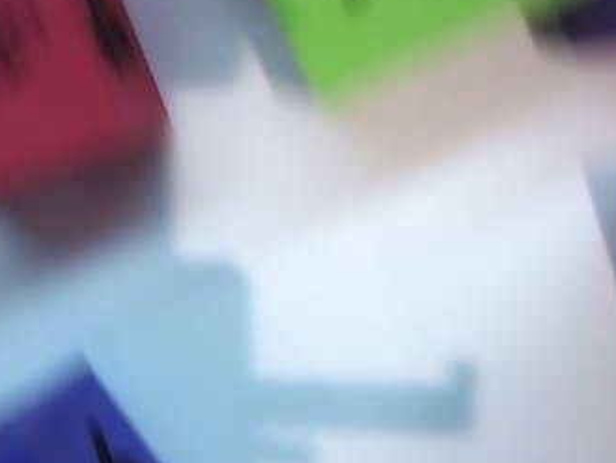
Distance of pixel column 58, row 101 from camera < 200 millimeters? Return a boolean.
true
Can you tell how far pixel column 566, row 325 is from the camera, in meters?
0.203 meters
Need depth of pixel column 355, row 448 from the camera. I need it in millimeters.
210 millimeters
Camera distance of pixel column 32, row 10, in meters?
0.143 meters
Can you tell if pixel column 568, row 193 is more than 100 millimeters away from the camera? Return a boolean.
true
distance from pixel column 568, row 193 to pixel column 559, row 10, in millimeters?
40 millimeters
